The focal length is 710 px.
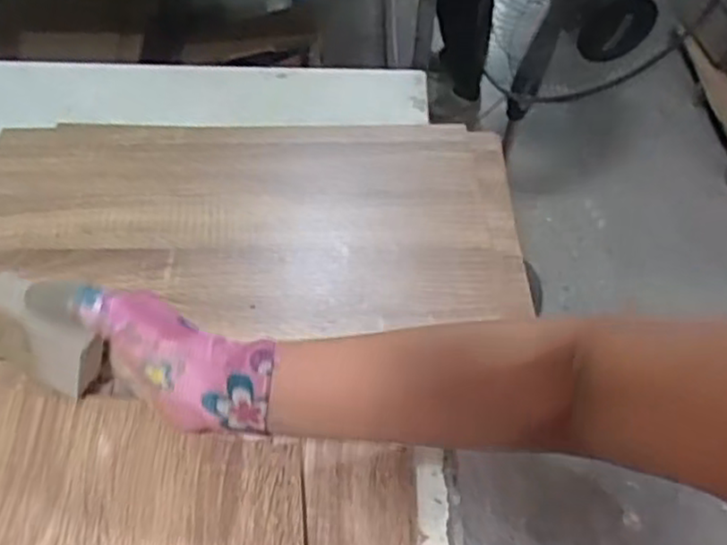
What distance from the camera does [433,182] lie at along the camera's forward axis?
0.80m

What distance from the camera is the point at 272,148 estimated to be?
2.757ft

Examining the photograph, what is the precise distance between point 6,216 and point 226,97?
0.50 meters

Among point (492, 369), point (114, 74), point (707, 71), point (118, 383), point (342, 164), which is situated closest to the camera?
point (492, 369)

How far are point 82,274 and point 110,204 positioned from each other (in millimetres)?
119

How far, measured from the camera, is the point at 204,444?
1.377ft

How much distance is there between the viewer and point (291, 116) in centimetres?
117.0

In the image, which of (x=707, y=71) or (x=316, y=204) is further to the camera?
(x=707, y=71)

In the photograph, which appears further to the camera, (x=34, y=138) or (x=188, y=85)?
(x=188, y=85)

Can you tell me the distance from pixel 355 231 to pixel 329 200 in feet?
0.20

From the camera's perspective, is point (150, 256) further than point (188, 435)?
Yes

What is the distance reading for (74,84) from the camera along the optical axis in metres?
1.09

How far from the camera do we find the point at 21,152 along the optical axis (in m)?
0.83

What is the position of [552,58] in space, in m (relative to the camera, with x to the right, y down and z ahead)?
(0.339, -0.385, 1.327)

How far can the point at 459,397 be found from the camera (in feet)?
1.29

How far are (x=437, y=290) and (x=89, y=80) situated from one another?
2.413 ft

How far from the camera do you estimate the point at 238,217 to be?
2.464 feet

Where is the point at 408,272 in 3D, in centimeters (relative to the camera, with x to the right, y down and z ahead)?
(4.3, 0.0, 68.8)

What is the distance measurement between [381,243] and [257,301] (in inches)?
5.72

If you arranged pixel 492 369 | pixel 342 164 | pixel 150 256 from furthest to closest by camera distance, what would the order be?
pixel 342 164, pixel 150 256, pixel 492 369

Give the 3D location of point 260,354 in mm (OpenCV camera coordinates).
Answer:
(-58, 46, 389)

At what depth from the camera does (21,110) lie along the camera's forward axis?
3.465 feet

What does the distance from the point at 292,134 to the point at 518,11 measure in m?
0.61
